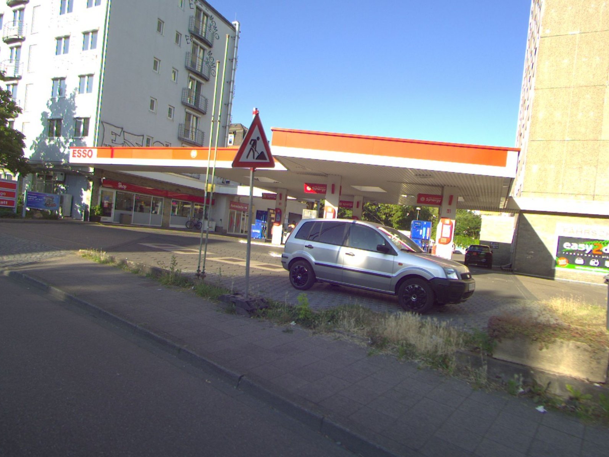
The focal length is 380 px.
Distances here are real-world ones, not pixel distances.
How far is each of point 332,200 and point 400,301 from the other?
32.6ft

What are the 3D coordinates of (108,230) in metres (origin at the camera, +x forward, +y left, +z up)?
(21.65, 11.16, -0.11)

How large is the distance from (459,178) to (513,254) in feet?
51.3

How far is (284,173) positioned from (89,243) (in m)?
8.37

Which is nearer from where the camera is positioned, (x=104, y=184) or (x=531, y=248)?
(x=531, y=248)

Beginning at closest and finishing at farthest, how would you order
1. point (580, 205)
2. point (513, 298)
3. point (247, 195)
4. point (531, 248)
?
1. point (513, 298)
2. point (580, 205)
3. point (531, 248)
4. point (247, 195)

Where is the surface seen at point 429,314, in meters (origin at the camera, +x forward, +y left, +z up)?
(6.61, -2.24, -1.47)

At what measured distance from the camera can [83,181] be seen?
82.4 feet

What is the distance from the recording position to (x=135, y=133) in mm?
27159

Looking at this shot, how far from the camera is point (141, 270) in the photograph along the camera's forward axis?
867 centimetres

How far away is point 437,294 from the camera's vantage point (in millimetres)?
6315

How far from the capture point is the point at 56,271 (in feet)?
26.8

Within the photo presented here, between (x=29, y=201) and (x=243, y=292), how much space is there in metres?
21.3

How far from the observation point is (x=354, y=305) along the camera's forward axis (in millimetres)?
6614

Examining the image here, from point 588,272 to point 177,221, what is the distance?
28207mm

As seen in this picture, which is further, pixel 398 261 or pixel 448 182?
pixel 448 182

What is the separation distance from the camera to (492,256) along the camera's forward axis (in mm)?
24980

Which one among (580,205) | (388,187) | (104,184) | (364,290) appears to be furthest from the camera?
(104,184)

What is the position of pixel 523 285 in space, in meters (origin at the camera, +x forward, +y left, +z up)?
(14.83, -8.78, -2.21)

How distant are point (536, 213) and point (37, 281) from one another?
22.2 metres

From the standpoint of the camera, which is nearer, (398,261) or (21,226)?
(398,261)

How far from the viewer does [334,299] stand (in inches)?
286

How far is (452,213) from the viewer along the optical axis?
15.4m
